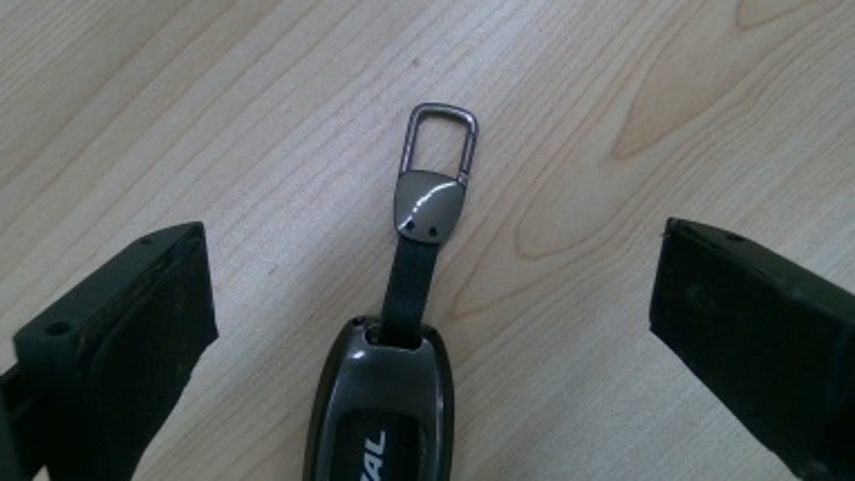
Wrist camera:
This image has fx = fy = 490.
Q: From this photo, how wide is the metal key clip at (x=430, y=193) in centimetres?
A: 2.1 centimeters.
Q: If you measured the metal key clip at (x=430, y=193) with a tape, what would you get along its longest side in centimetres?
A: 4.3 centimeters.
